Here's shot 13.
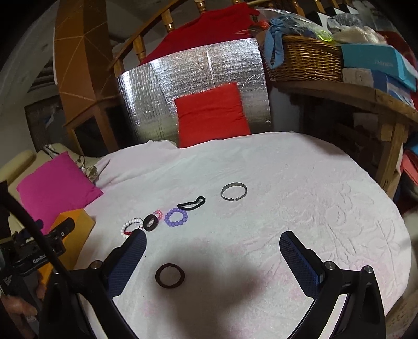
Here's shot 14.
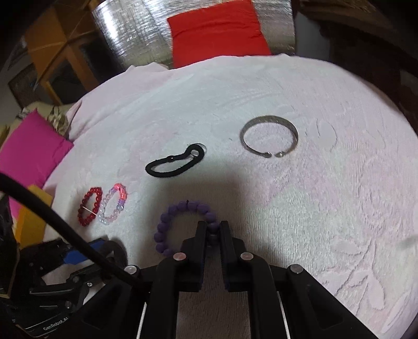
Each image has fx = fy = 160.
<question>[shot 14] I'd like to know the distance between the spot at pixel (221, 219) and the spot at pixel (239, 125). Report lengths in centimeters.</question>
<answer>I'd say 11.6 cm.</answer>
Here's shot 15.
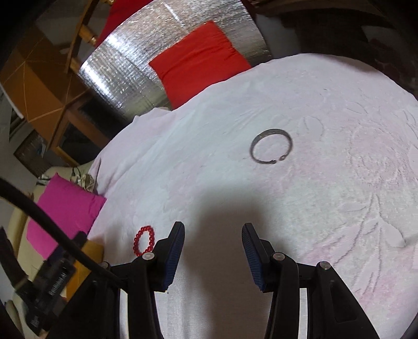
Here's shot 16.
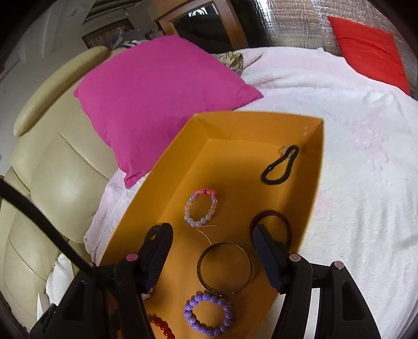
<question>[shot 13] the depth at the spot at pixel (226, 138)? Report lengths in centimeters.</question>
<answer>Approximately 81.9 cm.</answer>
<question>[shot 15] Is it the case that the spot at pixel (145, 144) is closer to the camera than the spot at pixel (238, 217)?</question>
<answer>no</answer>
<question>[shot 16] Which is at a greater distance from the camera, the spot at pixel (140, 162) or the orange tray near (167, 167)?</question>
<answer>It's the spot at pixel (140, 162).</answer>
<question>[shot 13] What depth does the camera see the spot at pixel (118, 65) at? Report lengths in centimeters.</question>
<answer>The spot at pixel (118, 65) sits about 80.8 cm away.</answer>
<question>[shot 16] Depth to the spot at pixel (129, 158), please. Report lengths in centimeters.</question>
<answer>It's about 28.7 cm away.</answer>
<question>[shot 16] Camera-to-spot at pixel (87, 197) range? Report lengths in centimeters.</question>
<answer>That's 31.7 cm.</answer>
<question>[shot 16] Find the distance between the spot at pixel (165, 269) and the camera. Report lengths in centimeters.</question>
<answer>About 18.1 cm from the camera.</answer>
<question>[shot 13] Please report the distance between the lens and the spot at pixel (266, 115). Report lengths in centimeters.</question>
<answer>Approximately 96.3 cm.</answer>
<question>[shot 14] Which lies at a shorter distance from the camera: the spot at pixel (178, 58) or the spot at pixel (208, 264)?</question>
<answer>It's the spot at pixel (208, 264).</answer>
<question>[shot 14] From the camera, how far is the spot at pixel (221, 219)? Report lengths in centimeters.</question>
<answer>It's about 12.8 cm away.</answer>
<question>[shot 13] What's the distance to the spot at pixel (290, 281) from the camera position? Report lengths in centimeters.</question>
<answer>Around 18.1 cm.</answer>
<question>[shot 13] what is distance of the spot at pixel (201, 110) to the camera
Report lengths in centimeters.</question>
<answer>That's 86.7 cm.</answer>
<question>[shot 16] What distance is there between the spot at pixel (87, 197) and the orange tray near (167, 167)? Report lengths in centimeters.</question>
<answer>Roughly 27.2 cm in a straight line.</answer>
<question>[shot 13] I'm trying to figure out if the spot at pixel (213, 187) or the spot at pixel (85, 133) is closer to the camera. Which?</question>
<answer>The spot at pixel (213, 187), by the look of it.</answer>
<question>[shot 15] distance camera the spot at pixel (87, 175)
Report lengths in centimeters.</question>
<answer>52.2 cm.</answer>
